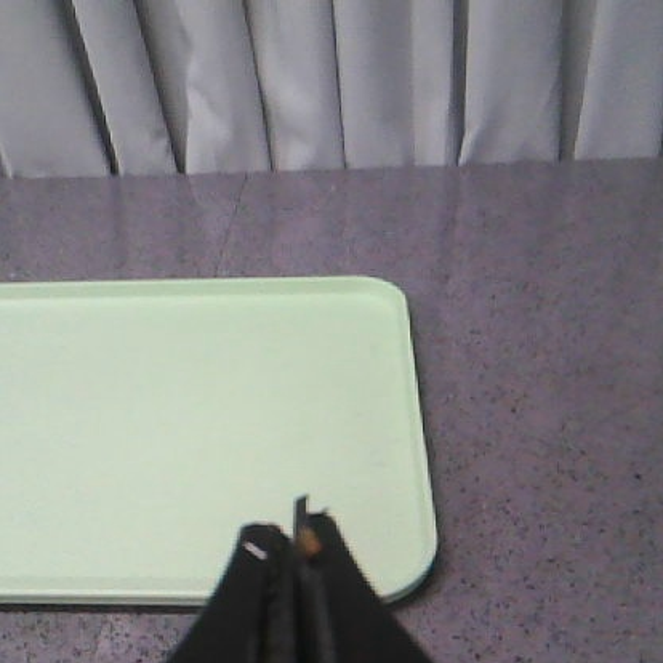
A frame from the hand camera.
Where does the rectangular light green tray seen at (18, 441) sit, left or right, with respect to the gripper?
For the rectangular light green tray seen at (18, 441), it's left.
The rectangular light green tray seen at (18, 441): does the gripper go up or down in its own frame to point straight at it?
For pointing at the rectangular light green tray seen at (18, 441), the required vertical shift in the gripper frame is down.
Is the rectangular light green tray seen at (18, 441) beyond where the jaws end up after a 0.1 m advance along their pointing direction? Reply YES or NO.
YES.
